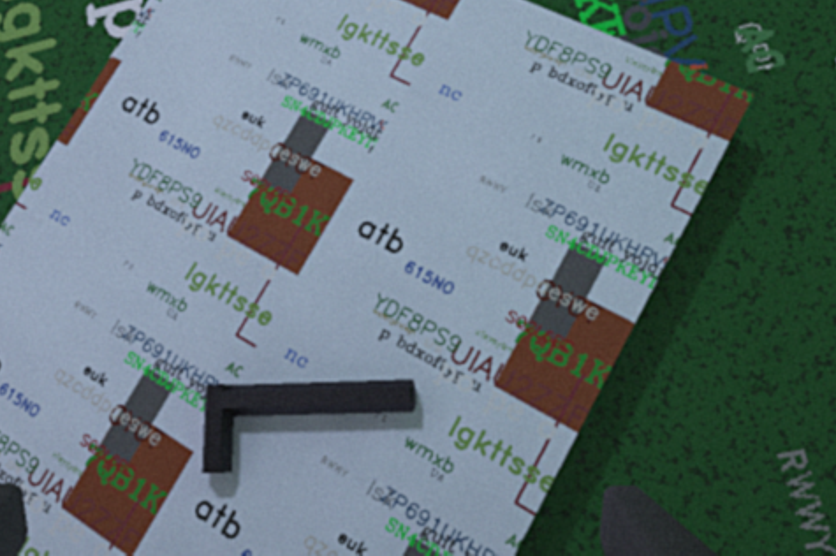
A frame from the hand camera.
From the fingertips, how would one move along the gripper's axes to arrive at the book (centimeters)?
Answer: 0.6 centimeters to the left; 2.5 centimeters up; 5.5 centimeters forward
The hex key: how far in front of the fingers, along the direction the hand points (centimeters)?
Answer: 3.4 centimeters
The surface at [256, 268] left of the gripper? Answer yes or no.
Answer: Yes
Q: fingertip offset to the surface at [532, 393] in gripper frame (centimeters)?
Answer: 3.8 centimeters to the right; 0.3 centimeters up; 3.2 centimeters forward
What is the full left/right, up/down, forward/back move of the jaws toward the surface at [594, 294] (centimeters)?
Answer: 5.0 centimeters to the right; 2.0 centimeters up; 4.0 centimeters forward
